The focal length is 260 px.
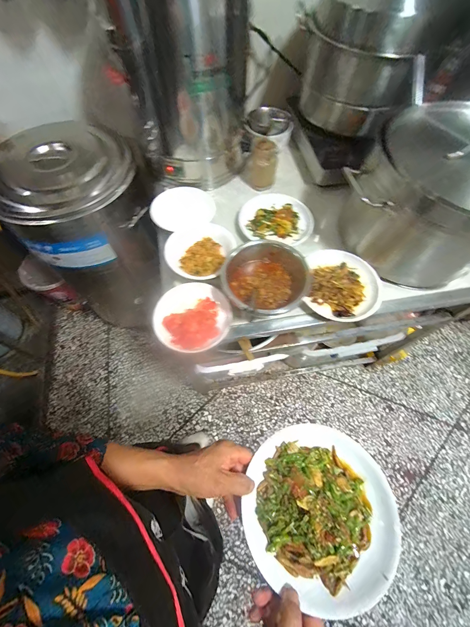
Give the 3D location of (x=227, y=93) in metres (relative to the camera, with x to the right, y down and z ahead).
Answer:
(-0.020, -0.568, 0.667)

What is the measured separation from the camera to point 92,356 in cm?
128.0

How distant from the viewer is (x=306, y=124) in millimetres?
800

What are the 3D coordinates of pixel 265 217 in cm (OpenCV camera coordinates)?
(8.6, -26.9, 72.2)

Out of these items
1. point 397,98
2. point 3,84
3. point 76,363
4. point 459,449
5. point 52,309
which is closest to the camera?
point 397,98

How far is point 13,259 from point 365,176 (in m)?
1.467

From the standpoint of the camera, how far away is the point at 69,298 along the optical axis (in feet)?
4.120

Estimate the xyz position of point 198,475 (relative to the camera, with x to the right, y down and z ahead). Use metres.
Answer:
(-0.046, 0.203, 0.324)

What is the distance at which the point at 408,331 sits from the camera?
36.87 inches

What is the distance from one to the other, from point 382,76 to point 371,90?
3.2 centimetres

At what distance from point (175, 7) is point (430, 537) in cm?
167.2

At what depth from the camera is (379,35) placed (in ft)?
1.858

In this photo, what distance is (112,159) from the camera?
73.2cm

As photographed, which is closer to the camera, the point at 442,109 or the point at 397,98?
the point at 442,109

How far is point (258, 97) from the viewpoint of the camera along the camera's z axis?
81.8 cm

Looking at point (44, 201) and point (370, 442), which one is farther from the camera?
point (370, 442)

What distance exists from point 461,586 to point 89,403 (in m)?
1.542

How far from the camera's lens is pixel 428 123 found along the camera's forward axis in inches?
19.83

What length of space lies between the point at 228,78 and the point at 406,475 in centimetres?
147.0

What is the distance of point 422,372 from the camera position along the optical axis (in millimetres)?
1197

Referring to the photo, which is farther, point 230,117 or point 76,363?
point 76,363

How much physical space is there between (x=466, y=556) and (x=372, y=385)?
61.4 cm

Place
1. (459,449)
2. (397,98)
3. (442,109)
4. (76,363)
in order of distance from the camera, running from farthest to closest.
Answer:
1. (76,363)
2. (459,449)
3. (397,98)
4. (442,109)
